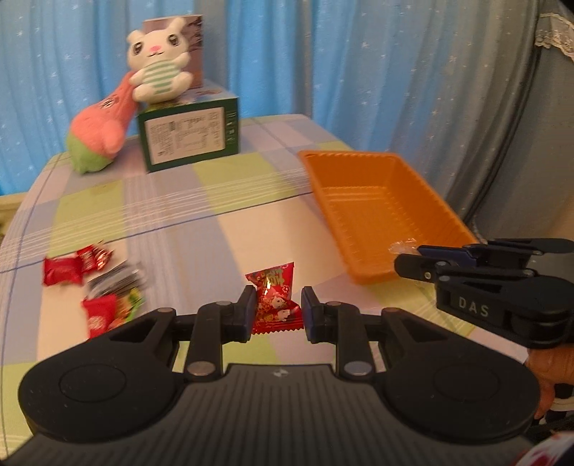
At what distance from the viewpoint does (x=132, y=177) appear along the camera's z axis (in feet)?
1.558

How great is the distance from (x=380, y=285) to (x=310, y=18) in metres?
0.716

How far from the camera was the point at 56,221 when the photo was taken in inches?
14.25

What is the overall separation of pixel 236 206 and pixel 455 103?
1018 mm

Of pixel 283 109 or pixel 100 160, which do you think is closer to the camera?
pixel 100 160

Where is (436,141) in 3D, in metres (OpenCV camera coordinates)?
(0.683, -0.370, 0.985)

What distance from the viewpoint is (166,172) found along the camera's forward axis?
1.622 feet

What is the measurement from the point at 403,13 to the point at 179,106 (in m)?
0.802

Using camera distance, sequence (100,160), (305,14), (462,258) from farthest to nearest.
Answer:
(305,14) → (100,160) → (462,258)

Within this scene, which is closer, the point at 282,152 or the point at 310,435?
the point at 310,435

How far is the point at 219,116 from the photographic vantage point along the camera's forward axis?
19.30 inches

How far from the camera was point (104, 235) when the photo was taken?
35.6 centimetres

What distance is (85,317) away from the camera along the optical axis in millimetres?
254

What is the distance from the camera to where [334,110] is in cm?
90.1

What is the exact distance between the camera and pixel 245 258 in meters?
0.355

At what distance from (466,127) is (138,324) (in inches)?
48.35

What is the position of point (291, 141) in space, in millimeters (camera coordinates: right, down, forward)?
(27, -207, 632)

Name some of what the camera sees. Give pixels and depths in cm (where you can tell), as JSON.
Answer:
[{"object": "green box", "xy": [190, 136], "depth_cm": 48.8}, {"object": "red candy packet", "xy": [275, 301], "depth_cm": 13.8}, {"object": "grey cover", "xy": [520, 108]}, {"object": "white bunny plush", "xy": [160, 61], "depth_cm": 40.0}, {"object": "pink-green plush", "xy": [99, 136], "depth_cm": 43.4}]
